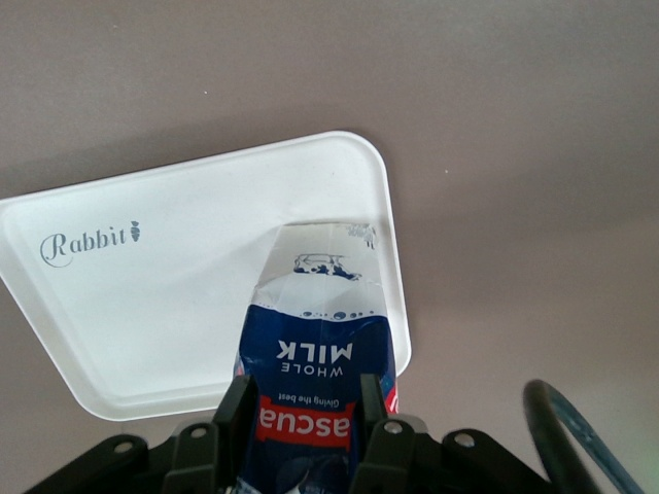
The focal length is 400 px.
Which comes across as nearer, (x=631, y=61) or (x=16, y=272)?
(x=631, y=61)

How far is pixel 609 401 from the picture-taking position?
374mm

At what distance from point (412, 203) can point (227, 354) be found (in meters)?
0.20

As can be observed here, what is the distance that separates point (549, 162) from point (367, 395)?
23.0 centimetres

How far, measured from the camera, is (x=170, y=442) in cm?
11.7

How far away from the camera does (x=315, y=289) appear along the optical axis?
0.19 meters

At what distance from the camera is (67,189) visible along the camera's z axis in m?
0.28

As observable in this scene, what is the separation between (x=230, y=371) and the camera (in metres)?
0.35

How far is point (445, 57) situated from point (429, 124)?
42 mm

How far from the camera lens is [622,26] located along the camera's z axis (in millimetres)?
245

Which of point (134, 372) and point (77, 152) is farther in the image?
point (134, 372)

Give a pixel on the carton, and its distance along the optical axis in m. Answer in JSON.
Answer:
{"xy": [320, 351], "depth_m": 0.168}

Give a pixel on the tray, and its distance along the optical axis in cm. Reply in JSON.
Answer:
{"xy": [154, 309], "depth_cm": 32.3}

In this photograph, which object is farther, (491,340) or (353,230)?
(491,340)

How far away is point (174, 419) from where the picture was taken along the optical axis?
14.99 inches

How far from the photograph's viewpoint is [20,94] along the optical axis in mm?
260

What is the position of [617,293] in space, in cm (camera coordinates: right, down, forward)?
(23.5, 3.7, 32.4)

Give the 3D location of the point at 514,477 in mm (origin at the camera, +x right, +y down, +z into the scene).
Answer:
(43, 53, 92)

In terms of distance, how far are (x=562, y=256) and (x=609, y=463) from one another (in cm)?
19.2
